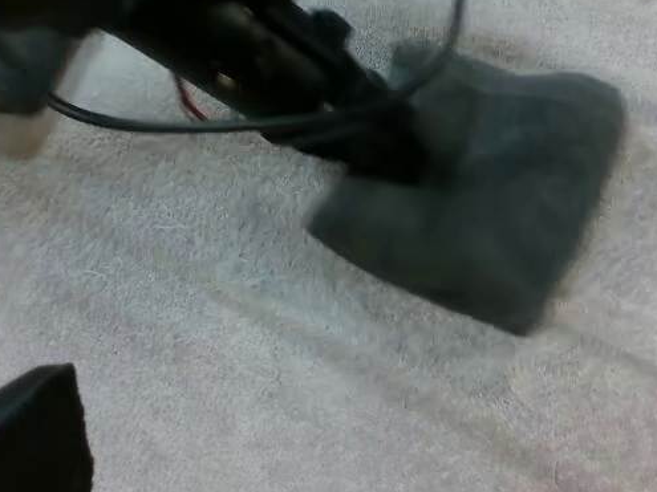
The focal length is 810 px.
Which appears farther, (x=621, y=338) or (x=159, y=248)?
(x=159, y=248)

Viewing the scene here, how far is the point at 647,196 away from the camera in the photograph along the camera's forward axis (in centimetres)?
44.2

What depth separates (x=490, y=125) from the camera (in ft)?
1.598

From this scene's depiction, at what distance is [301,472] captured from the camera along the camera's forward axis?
438mm

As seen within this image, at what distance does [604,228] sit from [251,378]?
216 mm

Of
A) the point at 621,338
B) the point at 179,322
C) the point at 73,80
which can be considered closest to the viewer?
the point at 621,338

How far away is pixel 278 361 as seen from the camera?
1.533 feet

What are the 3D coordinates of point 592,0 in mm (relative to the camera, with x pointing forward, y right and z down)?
(502, 167, -155)

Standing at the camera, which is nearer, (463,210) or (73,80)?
(463,210)

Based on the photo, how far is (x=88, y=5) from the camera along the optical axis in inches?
12.31

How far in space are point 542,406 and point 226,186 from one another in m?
0.241

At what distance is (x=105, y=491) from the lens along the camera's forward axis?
0.466 metres

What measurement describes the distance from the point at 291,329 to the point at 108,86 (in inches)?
9.55

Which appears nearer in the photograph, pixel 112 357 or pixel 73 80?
pixel 112 357

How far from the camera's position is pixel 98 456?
1.562ft

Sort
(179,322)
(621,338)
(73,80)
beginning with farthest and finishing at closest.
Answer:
(73,80) > (179,322) > (621,338)

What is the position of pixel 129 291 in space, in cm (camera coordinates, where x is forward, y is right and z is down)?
(51.6, -12.4, 2.8)

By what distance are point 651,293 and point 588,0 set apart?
7.82 inches

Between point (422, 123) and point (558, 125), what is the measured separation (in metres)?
0.082

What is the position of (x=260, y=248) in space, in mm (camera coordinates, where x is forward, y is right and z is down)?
(500, -42, 2)

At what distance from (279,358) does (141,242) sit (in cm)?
12.9

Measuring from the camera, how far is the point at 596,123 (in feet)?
1.532

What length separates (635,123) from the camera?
461mm
